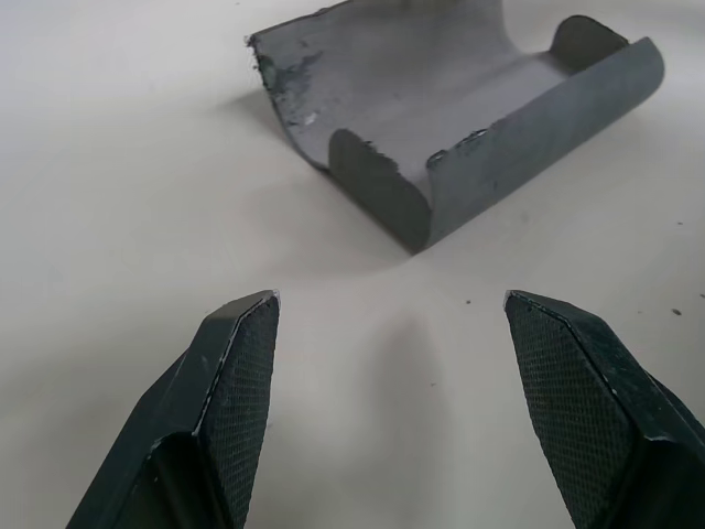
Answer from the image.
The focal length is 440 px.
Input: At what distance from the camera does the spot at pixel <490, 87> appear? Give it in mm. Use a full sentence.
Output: The spot at pixel <490, 87> has a depth from the camera of 214 millimeters.
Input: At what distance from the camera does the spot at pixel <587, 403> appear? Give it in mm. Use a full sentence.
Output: The spot at pixel <587, 403> has a depth from the camera of 68 millimeters.
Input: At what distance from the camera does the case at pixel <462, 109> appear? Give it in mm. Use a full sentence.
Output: The case at pixel <462, 109> has a depth from the camera of 203 millimeters.
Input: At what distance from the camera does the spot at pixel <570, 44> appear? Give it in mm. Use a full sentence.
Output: The spot at pixel <570, 44> has a depth from the camera of 215 millimeters.
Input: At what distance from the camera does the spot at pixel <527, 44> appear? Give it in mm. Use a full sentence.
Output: The spot at pixel <527, 44> has a depth from the camera of 239 millimeters.
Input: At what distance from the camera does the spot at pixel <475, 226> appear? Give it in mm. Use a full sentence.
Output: The spot at pixel <475, 226> has a depth from the camera of 163 millimeters.
